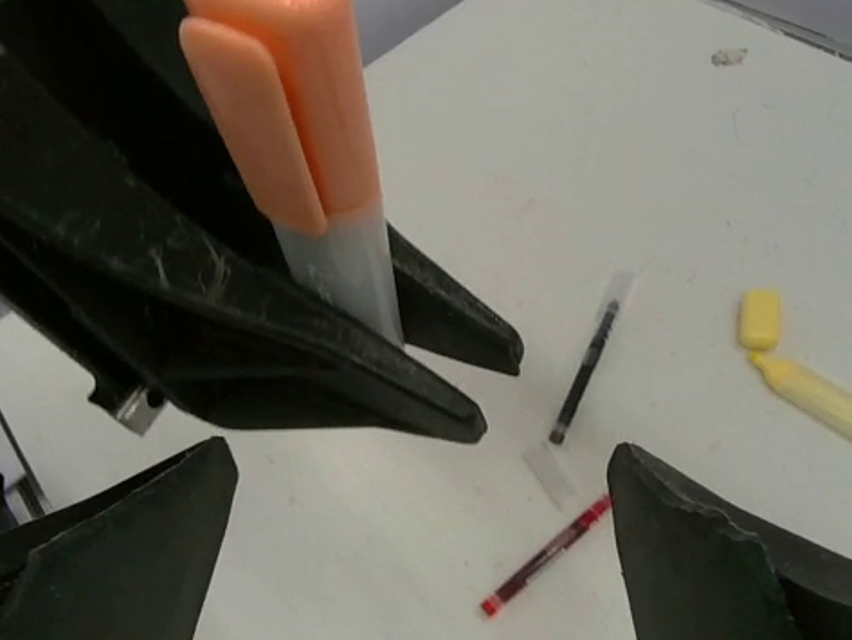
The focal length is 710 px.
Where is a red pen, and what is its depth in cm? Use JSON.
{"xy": [589, 516], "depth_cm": 41.8}
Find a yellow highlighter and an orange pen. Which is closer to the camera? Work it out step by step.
Yellow highlighter: at (822, 399), depth ≈ 42.4 cm
Orange pen: at (271, 45), depth ≈ 9.1 cm
Comparison: 9.1 < 42.4
Answer: orange pen
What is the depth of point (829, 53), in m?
0.590
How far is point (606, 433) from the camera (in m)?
0.449
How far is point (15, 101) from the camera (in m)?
0.122
